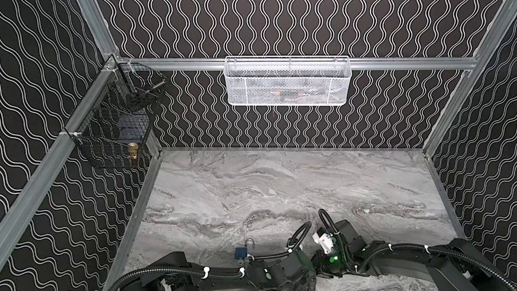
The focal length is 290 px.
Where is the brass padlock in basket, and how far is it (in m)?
(133, 147), 0.826 m
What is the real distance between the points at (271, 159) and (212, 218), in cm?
35.1
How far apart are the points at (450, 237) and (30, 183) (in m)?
1.19
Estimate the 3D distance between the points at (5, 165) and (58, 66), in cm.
29.2
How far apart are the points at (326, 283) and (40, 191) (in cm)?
76.4
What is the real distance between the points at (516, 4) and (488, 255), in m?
0.73
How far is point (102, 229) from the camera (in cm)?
90.2
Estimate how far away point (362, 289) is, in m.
0.86
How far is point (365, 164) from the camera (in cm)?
117.2
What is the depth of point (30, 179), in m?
0.62
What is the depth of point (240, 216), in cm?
101.6
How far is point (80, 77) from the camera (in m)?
0.79
